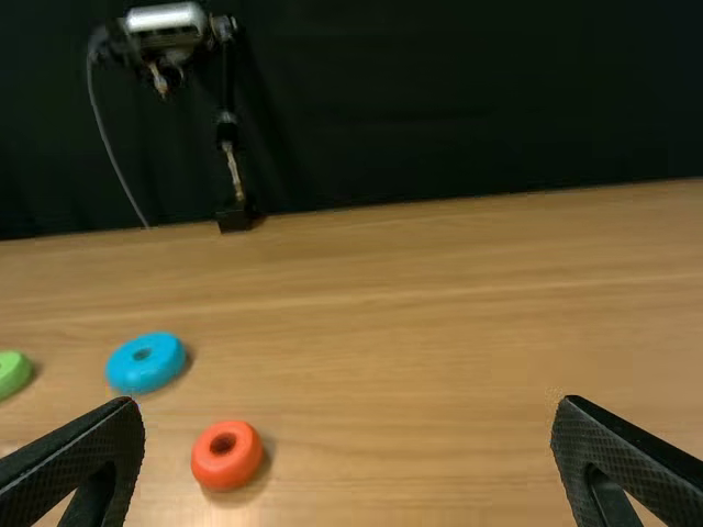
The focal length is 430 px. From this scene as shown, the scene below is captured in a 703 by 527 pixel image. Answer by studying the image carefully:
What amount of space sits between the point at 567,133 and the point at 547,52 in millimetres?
124

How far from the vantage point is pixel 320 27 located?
0.630 metres

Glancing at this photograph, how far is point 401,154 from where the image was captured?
702 millimetres

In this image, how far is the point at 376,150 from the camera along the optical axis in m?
0.705

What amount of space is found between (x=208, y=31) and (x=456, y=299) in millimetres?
407

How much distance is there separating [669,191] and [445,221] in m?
0.297

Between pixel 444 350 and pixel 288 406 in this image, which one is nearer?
pixel 288 406

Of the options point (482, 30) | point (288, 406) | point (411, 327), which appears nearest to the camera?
point (288, 406)

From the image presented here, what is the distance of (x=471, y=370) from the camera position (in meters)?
0.322

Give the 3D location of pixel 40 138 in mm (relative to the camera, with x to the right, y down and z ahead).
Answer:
(-532, -221, 736)

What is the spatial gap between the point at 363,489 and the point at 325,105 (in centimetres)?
58.2

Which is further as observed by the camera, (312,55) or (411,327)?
(312,55)

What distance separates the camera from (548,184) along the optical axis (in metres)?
0.691

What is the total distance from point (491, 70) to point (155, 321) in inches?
22.40

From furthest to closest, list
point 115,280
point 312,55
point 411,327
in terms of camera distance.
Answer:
1. point 312,55
2. point 115,280
3. point 411,327

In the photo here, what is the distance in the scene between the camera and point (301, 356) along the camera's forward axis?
0.360m

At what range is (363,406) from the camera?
0.999 feet

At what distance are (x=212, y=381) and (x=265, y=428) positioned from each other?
0.242 feet

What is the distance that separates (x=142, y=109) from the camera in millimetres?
692

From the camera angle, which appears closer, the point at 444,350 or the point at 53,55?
the point at 444,350

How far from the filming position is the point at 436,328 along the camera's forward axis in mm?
369

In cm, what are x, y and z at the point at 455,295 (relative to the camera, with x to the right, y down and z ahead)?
(10.6, 2.9, 40.9)

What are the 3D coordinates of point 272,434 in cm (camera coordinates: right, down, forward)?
(-4.9, 11.6, 29.3)
